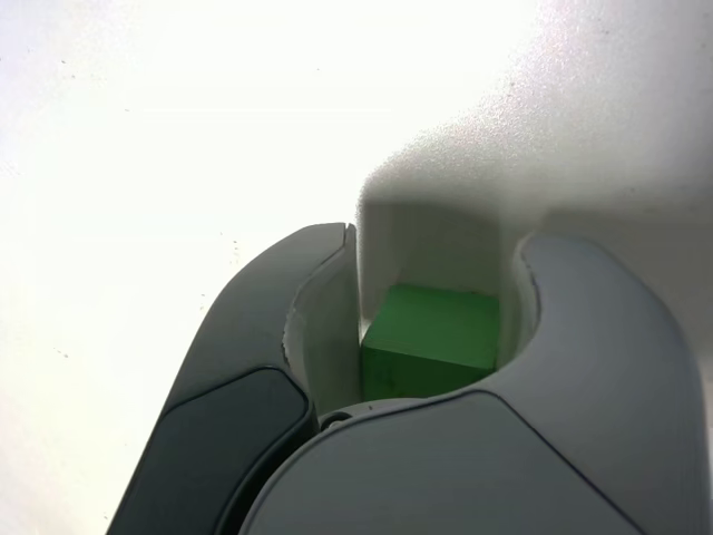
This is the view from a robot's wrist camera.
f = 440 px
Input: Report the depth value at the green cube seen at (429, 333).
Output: Approx. 0.135 m.
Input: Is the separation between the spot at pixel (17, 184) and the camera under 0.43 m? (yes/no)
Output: Yes.
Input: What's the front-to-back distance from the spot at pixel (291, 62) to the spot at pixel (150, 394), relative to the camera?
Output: Approx. 0.117 m.
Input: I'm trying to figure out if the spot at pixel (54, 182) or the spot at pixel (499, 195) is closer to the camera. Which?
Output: The spot at pixel (499, 195).
